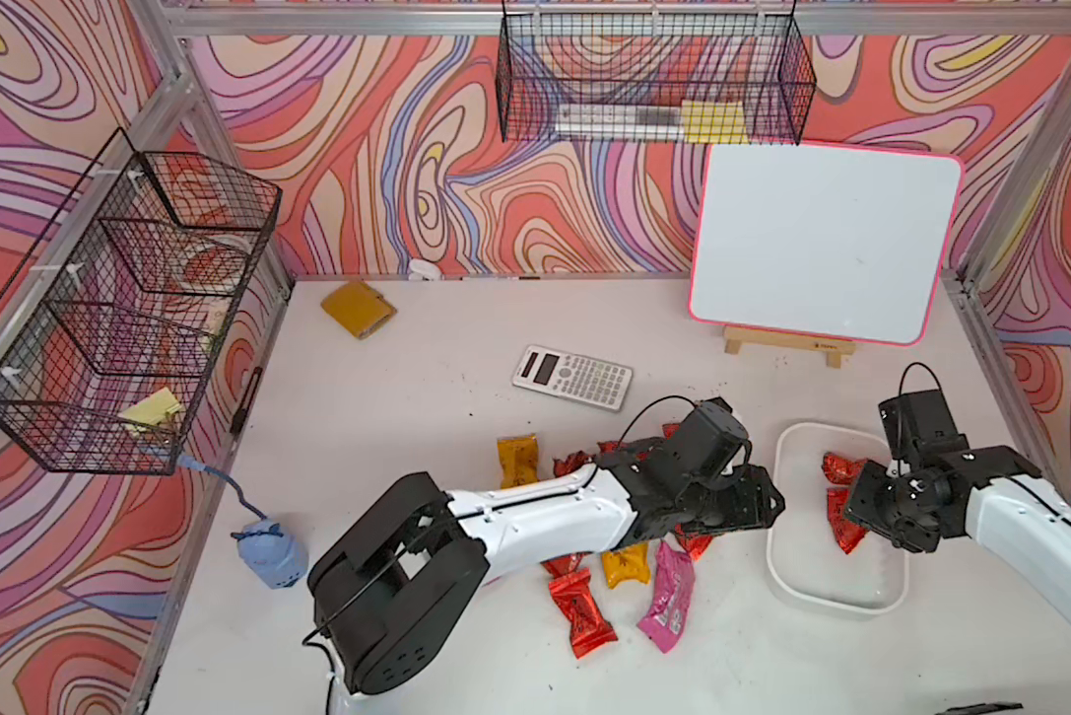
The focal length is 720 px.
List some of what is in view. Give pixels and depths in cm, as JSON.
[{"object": "yellow sticky note", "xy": [160, 403], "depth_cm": 73.4}, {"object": "pink framed whiteboard", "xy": [804, 238], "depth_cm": 103.2}, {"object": "yellow sponge pad", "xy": [356, 304], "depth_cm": 118.1}, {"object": "yellow box in basket", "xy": [705, 121], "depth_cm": 83.6}, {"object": "white calculator", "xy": [593, 381], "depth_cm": 107.3}, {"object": "wooden easel stand", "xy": [834, 348], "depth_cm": 106.6}]
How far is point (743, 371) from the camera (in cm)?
110.6
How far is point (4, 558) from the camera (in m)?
0.686
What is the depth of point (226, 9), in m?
0.907
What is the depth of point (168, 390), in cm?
74.1
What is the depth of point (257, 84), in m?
0.989
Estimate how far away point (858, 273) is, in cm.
104.6
